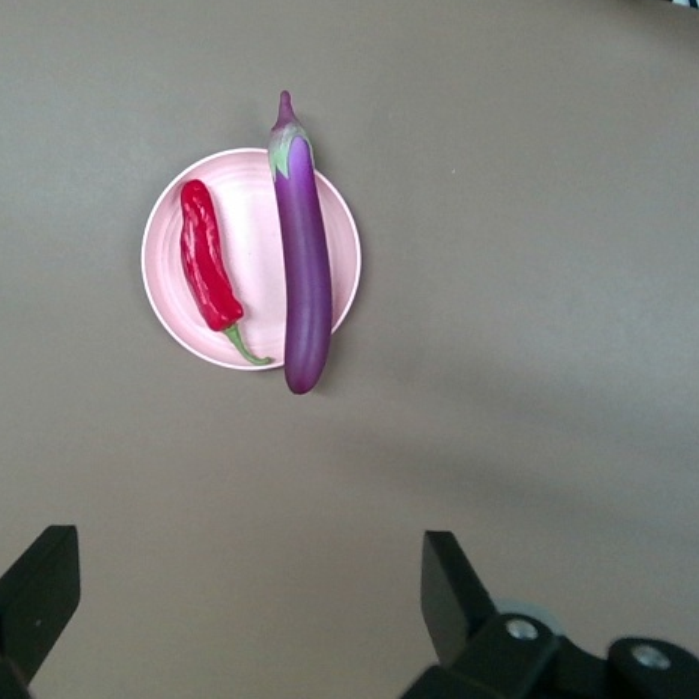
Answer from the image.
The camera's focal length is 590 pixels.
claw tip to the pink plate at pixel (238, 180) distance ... 43.0cm
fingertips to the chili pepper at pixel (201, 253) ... 6.7cm to the left; 11.0cm up; 36.1cm forward
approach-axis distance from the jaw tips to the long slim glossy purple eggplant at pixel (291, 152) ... 32.2cm
